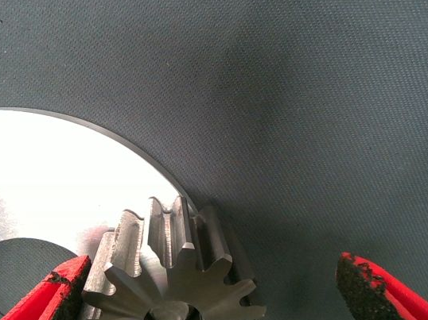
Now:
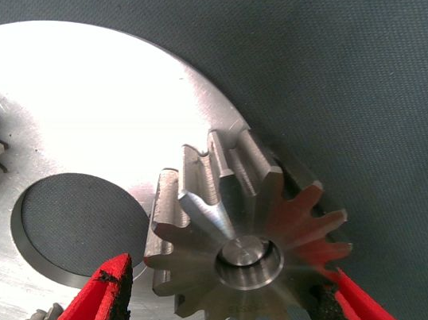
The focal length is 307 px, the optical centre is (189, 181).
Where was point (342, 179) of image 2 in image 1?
[277, 232]
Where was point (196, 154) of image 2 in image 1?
[134, 219]
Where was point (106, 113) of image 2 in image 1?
[49, 185]
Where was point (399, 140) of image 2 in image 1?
[326, 196]
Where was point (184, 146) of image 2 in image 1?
[122, 212]
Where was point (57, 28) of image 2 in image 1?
[2, 115]
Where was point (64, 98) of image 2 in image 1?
[11, 174]
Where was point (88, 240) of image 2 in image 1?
hidden
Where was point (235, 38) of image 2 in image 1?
[164, 116]
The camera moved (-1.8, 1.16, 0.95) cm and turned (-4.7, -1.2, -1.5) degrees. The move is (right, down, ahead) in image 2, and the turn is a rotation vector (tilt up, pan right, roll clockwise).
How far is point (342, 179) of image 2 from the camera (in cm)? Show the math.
In image 1: (277, 232)
Lens distortion: small
With the camera's turn undone = (277, 232) rotated by (4.7, 1.2, 1.5) degrees = (282, 209)
Disparity in x = 282 - 342 = -60 px
Pixels from centre = 282 - 189 = 93 px
Depth = (focal length × move right - pixels from centre × move ahead) / disparity = (307 × (-1.8) - 93 × 0.95) / (-60) = (-552.6 - 88.35) / (-60) = -640.95 / (-60) = 10.7 cm
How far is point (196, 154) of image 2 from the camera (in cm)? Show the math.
In image 1: (134, 219)
Lens distortion: small
With the camera's turn undone = (134, 219) rotated by (4.7, 1.2, 1.5) degrees = (140, 192)
Disparity in x = 140 - 196 = -56 px
Pixels from centre = 140 - 189 = -49 px
Depth = (focal length × move right - pixels from centre × move ahead) / disparity = (307 × (-1.8) - (-49) × 0.95) / (-56) = (-552.6 - (-46.55)) / (-56) = -506.05 / (-56) = 9.0 cm
